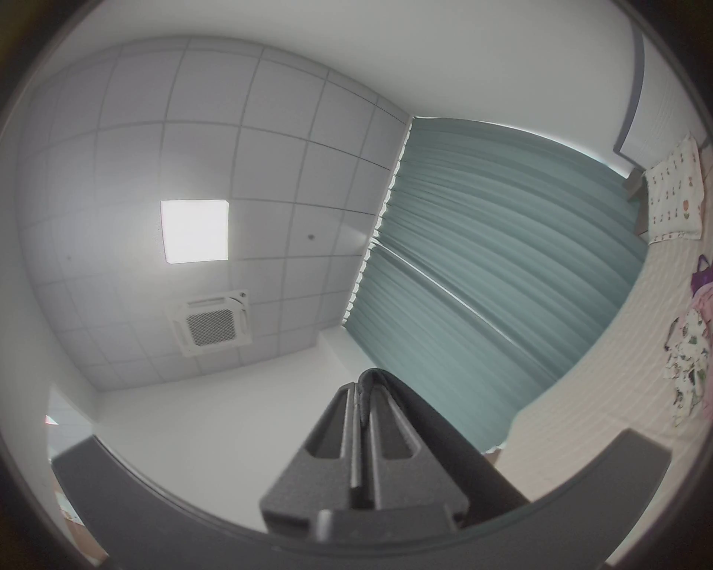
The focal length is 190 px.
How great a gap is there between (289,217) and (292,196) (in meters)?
0.205

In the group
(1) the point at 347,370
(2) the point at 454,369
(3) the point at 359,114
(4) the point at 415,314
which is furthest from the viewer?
(1) the point at 347,370

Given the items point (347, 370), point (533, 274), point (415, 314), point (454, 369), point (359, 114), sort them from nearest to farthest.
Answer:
1. point (533, 274)
2. point (359, 114)
3. point (454, 369)
4. point (415, 314)
5. point (347, 370)

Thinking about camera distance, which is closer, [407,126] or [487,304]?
[487,304]

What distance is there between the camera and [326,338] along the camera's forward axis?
3088 millimetres

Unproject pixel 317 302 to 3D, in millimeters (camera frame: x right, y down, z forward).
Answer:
(-562, 248, 2752)

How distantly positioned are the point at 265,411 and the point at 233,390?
0.557 metres

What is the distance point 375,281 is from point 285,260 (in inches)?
48.97

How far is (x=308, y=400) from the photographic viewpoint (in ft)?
7.886

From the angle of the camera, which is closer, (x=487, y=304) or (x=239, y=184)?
(x=239, y=184)

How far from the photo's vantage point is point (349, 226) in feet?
7.577

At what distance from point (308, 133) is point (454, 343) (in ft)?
8.164

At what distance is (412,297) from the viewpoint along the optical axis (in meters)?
2.224

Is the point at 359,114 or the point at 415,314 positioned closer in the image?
the point at 359,114

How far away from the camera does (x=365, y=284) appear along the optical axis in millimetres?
2847

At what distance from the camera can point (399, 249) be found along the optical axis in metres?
2.292

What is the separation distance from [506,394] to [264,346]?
3027 millimetres

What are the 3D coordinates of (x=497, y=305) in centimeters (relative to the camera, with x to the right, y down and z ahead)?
(127.2, 18.4, 149.6)

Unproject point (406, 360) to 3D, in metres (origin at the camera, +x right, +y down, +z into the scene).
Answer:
(0.657, 0.985, 2.391)

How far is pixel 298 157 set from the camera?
148.6 cm

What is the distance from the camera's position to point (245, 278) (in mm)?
1859

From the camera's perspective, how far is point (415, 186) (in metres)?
1.993

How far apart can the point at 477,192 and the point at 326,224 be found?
1.580m
